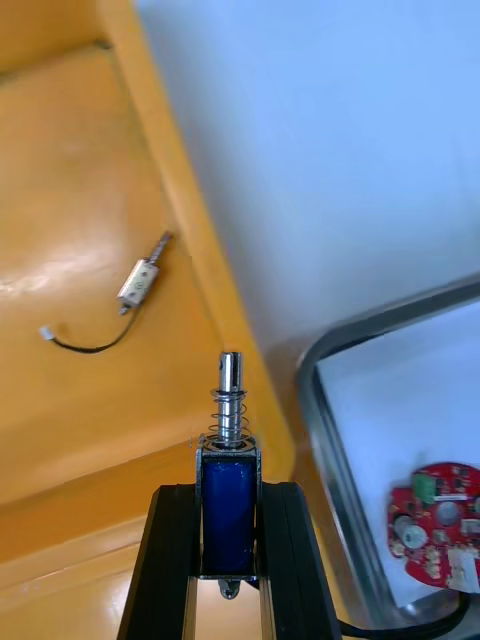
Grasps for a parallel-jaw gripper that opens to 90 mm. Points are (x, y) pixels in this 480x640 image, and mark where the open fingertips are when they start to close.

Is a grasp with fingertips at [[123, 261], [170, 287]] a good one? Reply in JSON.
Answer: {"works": true}

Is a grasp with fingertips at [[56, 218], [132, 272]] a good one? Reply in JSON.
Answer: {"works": false, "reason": "finger_hits_object"}

